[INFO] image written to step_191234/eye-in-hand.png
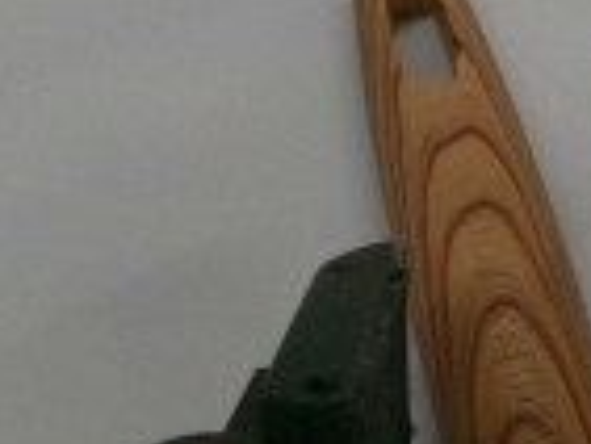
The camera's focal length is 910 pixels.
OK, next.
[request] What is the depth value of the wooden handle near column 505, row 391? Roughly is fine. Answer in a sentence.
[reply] Looking through the camera, the wooden handle near column 505, row 391 is about 11 centimeters away.
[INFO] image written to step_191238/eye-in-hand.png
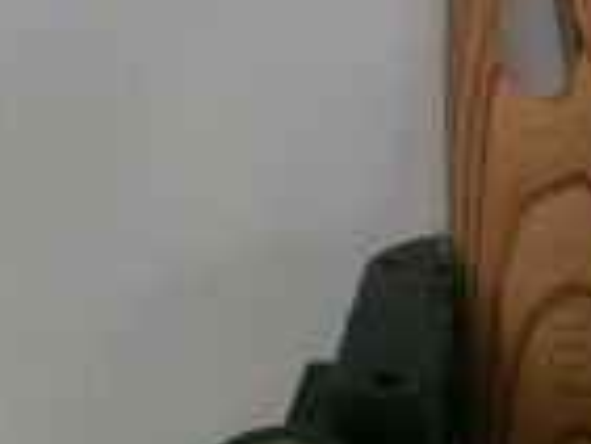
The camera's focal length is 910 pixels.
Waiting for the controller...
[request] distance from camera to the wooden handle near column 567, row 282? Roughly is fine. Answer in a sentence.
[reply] The wooden handle near column 567, row 282 has a depth from the camera of 8 centimeters.
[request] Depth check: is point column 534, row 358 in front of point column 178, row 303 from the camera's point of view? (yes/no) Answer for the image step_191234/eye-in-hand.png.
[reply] Yes
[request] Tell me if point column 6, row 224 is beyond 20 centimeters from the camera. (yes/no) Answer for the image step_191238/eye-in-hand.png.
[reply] No
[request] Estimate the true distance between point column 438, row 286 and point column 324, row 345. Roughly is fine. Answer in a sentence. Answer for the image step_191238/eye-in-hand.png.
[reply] distance from point column 438, row 286 to point column 324, row 345 is roughly 3 centimeters
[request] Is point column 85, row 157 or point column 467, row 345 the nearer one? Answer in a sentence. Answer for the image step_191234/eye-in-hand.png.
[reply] Checking point column 85, row 157 against point column 467, row 345, the one with less depth is point column 467, row 345.
